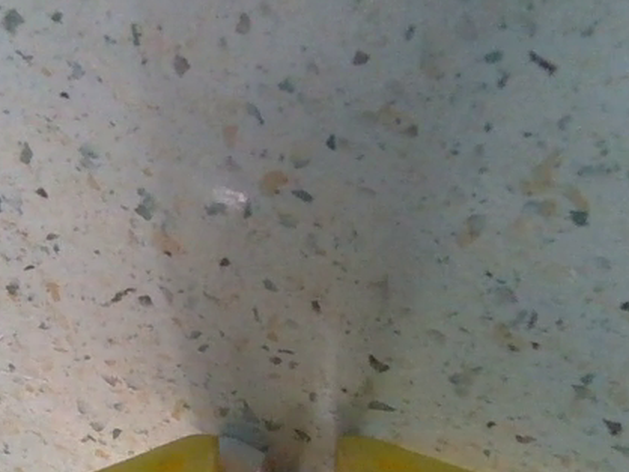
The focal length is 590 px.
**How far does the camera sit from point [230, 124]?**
0.073 m

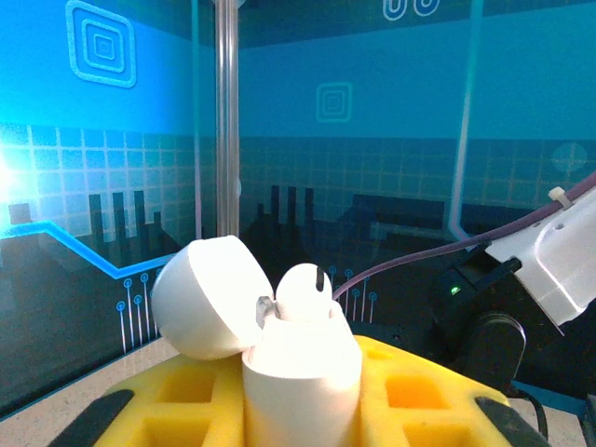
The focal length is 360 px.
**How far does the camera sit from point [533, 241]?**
0.244 m

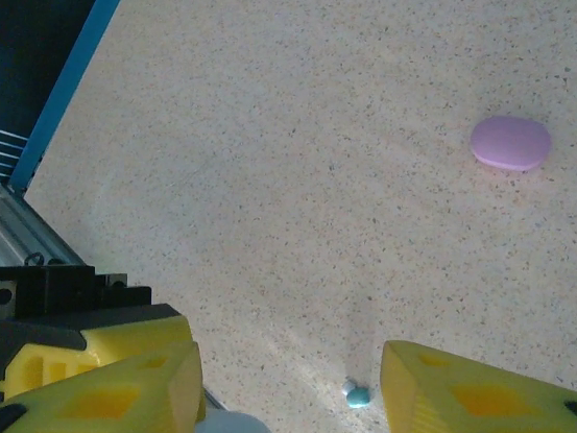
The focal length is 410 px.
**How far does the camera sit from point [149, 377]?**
0.072 m

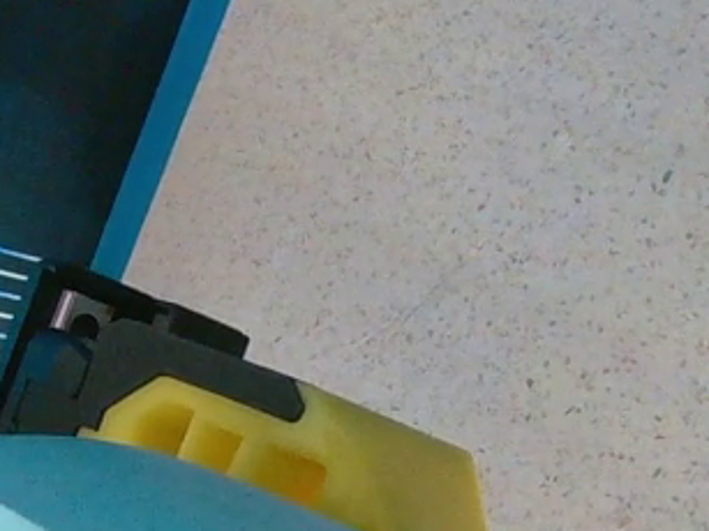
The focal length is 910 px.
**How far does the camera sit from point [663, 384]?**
0.383 m

